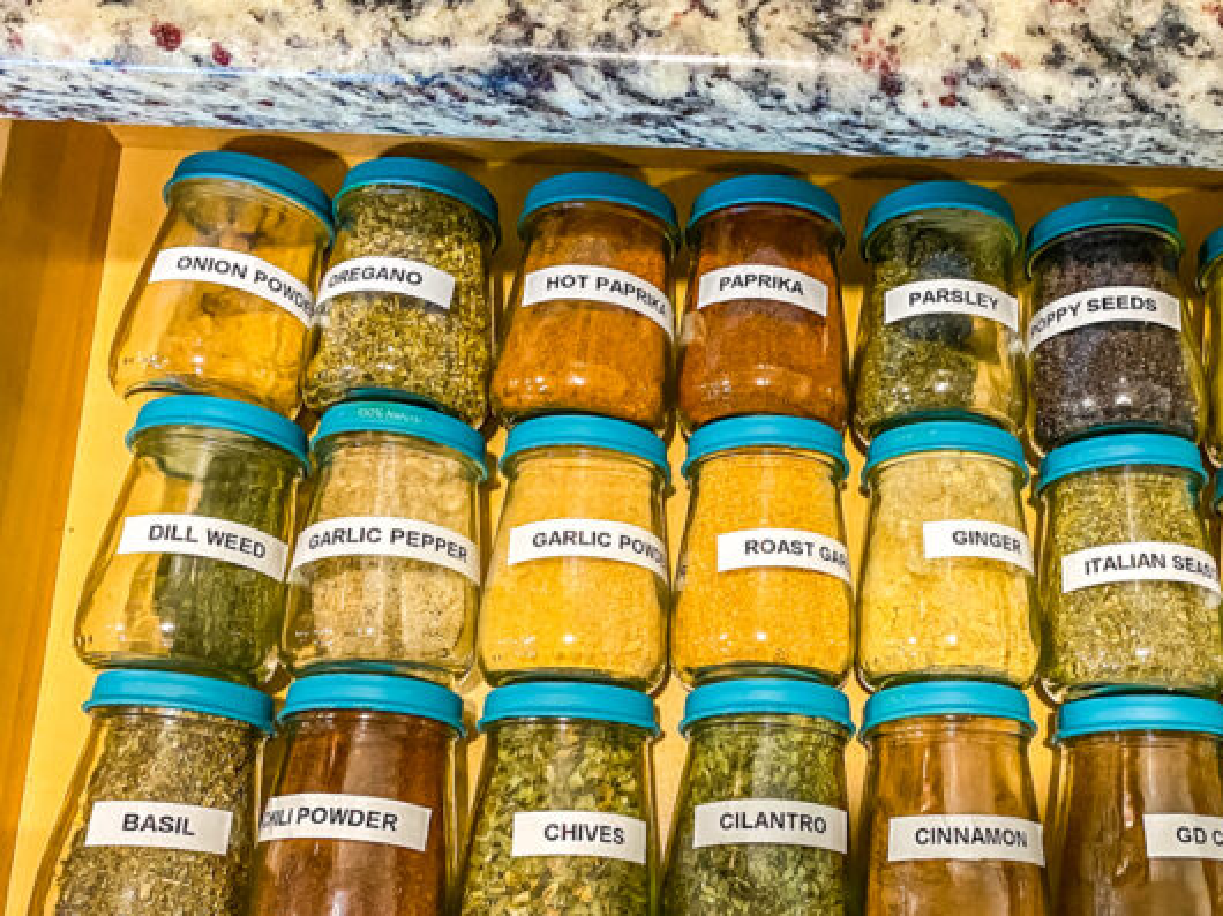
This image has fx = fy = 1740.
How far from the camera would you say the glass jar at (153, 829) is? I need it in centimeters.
It's 48.8 centimetres away.
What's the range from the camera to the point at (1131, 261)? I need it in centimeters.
56.0 centimetres.
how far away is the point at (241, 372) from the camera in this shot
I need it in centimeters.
I'd estimate 53.7 centimetres.
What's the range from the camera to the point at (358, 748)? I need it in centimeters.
About 49.9 centimetres from the camera.
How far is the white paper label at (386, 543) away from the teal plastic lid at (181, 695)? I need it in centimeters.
~7.3 centimetres
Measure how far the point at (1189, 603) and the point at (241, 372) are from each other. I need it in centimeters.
roughly 29.8 centimetres
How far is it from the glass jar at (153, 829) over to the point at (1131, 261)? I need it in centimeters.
They're about 34.3 centimetres apart.
